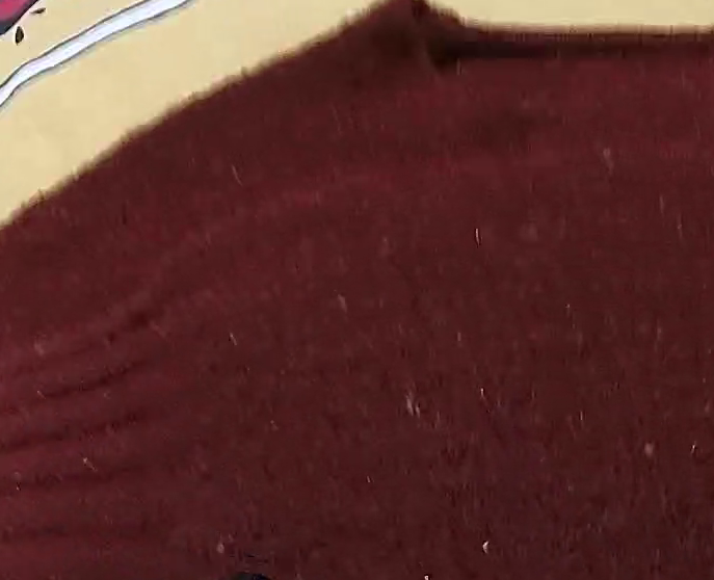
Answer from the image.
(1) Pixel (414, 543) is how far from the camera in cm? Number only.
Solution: 10
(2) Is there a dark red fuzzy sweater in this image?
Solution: Yes.
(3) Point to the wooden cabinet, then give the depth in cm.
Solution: Not in frame.
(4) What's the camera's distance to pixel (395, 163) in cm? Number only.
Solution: 15
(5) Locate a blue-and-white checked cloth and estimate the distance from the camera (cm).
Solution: Can't see any blue-and-white checked cloth.
